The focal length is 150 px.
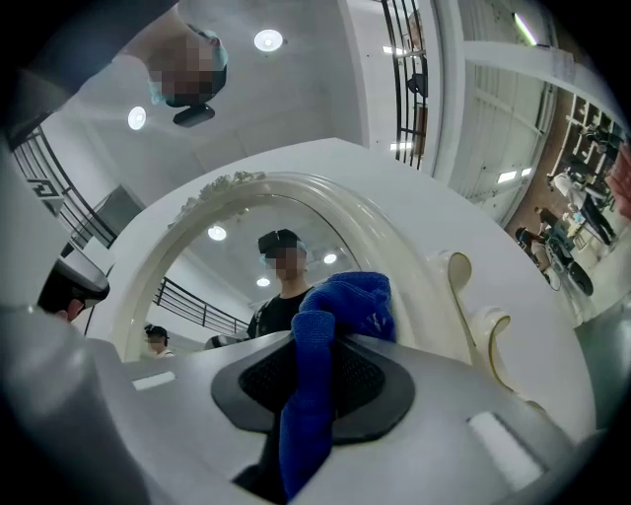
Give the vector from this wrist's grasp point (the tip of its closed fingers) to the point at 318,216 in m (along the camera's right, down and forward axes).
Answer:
(0.012, -0.112, 0.111)

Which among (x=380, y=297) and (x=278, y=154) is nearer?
(x=380, y=297)

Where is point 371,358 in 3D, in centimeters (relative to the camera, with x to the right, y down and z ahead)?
(2.7, 5.0, 6.2)

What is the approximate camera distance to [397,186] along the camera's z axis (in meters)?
0.24

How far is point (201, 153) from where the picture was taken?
2.71 meters

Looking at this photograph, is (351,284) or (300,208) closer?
(351,284)

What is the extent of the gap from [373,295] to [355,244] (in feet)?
0.20

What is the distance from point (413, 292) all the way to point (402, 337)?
0.03m

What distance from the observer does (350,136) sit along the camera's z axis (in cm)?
314.2

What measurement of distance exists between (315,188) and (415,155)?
312.2 centimetres

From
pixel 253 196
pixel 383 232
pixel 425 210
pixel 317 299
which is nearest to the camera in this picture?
pixel 317 299

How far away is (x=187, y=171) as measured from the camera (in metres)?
2.89

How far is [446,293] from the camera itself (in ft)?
0.28

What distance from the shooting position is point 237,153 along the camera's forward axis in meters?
3.04

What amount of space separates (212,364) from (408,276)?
0.13 meters

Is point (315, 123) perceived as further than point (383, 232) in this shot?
Yes

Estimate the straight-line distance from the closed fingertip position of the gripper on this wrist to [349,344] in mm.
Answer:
39

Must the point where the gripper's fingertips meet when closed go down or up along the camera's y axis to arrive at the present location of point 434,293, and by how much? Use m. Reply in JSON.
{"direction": "up", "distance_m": 0.027}

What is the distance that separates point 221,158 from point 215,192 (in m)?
4.14

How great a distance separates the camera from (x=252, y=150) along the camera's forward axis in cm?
310.3

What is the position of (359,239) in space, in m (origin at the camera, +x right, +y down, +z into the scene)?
(0.042, -0.016, 0.140)

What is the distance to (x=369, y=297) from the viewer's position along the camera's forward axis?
0.10 metres

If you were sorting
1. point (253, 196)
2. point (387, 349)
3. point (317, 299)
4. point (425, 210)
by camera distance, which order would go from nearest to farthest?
1. point (387, 349)
2. point (317, 299)
3. point (425, 210)
4. point (253, 196)

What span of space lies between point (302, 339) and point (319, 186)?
0.19 m

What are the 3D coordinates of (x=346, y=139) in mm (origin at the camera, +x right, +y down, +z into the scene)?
(799, -2999, 3227)

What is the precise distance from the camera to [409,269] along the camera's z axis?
0.342 feet

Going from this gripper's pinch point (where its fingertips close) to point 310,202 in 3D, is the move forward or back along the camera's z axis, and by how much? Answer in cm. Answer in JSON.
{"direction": "forward", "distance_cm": 11.8}
